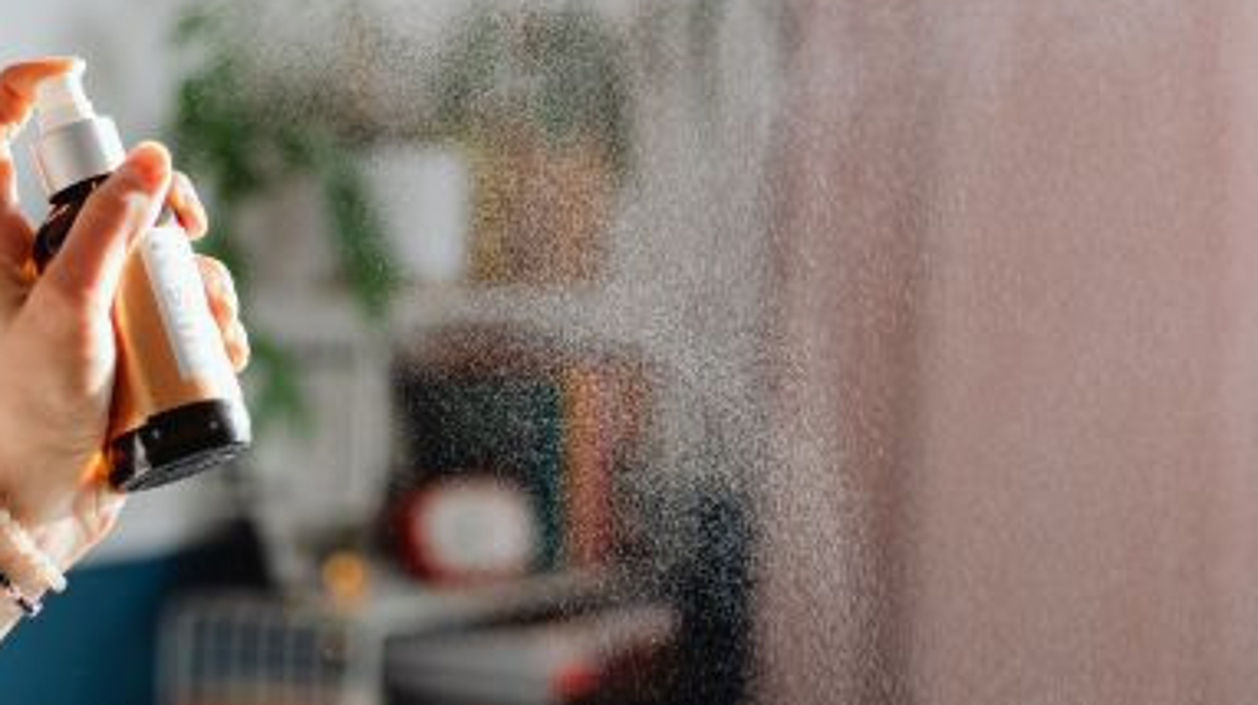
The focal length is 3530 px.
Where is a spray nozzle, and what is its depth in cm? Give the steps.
Position in the image: (74, 133)
Opposite edges: (60, 74), (83, 179)
Apparent size = sqrt((83 - 60)^2 + (179 - 74)^2) = 107 px
Real size: about 3.8 cm
Distance from the camera = focal length * real size / apparent size = 3530 * 3.8 / 107 = 125.4 cm
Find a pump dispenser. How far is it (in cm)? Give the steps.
Position in the image: (146, 311)
Opposite edges: (57, 77), (199, 469)
Apparent size = sqrt((199 - 57)^2 + (469 - 77)^2) = 417 px
Real size: about 14.3 cm
Distance from the camera = focal length * real size / apparent size = 3530 * 14.3 / 417 = 121.1 cm
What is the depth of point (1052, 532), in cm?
139.6
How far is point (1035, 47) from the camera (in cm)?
144.1
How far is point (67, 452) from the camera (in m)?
1.23
